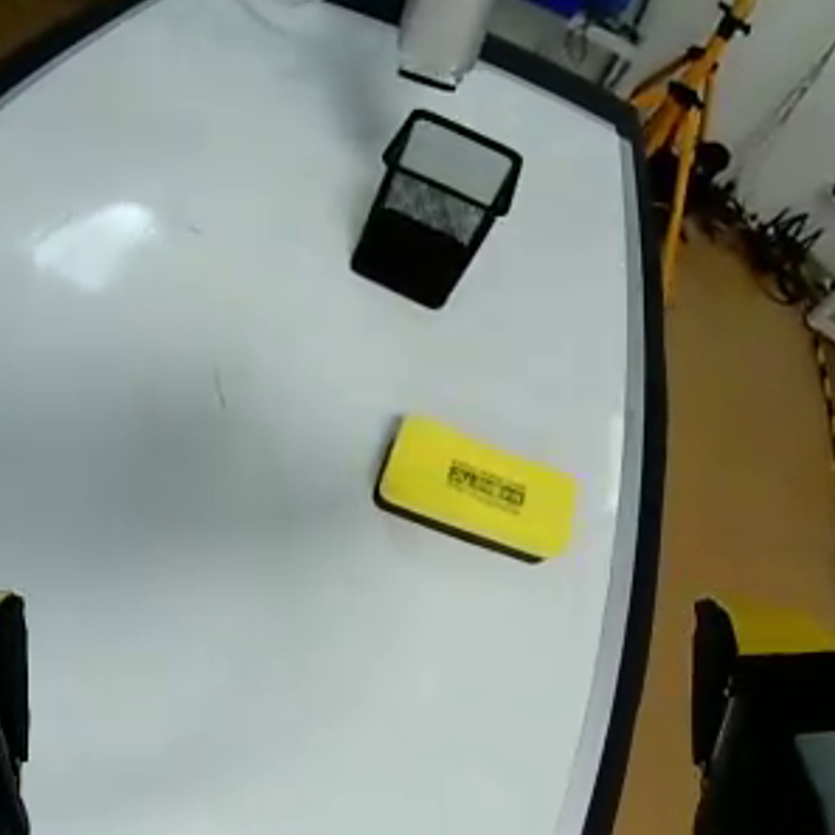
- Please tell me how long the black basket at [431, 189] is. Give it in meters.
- 0.118 m.
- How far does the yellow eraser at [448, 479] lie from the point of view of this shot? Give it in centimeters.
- 30.4 cm.
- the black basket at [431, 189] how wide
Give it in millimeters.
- 69 mm.
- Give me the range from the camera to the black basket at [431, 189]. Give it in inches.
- 12.9 in.
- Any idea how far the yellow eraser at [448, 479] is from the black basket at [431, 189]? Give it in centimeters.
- 16.1 cm.
